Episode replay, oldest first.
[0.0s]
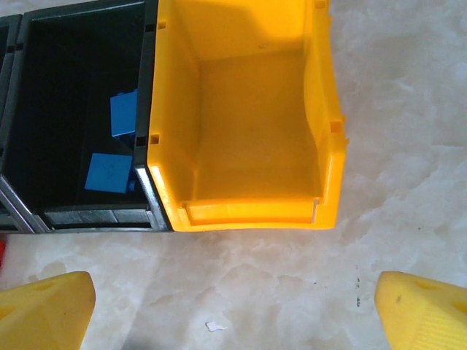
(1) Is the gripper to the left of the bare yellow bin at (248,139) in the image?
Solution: yep
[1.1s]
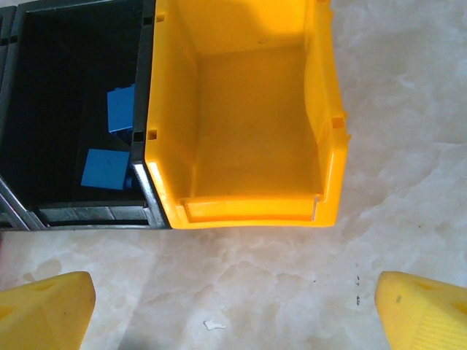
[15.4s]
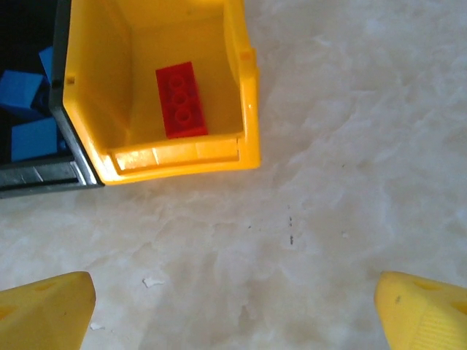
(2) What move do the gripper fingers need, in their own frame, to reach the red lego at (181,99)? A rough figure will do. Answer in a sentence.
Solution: Measured from the fingertips in the gripper frame, the red lego at (181,99) lies 4 cm left, 3 cm up and 18 cm forward.
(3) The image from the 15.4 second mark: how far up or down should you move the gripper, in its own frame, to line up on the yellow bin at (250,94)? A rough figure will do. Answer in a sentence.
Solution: In the gripper frame, the vertical correction needed to align with the yellow bin at (250,94) is 4 cm up.
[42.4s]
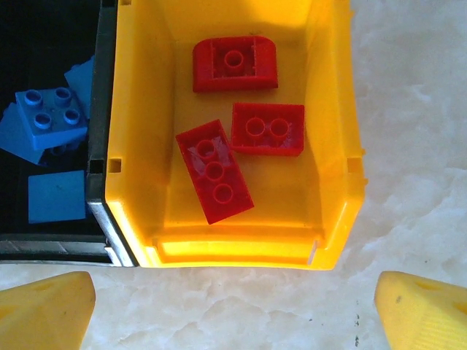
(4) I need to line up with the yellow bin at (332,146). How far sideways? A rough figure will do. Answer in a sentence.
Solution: Seen from the wrist camera, the yellow bin at (332,146) is offset from the fingertips by 5 cm right.
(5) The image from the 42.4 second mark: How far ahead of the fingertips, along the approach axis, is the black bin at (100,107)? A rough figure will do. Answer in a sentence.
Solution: Counting only the direction the gripper points, the black bin at (100,107) is ahead of the jaw tips by 8 cm.
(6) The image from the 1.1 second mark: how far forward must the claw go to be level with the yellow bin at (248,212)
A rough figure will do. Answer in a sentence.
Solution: Depth-wise, along the approach, the yellow bin at (248,212) lies in front of the fingers by 10 cm.
